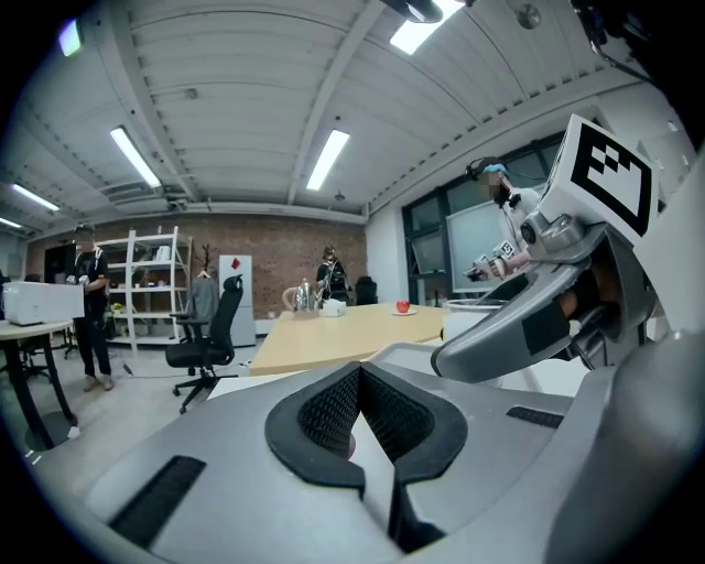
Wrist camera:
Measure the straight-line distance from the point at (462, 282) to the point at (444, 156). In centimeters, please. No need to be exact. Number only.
195
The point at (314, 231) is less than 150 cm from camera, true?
No.
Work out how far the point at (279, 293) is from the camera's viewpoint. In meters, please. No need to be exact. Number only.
3.19
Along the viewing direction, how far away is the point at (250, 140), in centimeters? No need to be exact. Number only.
157
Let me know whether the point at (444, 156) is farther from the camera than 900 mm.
Yes.
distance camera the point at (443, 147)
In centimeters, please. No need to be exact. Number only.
192
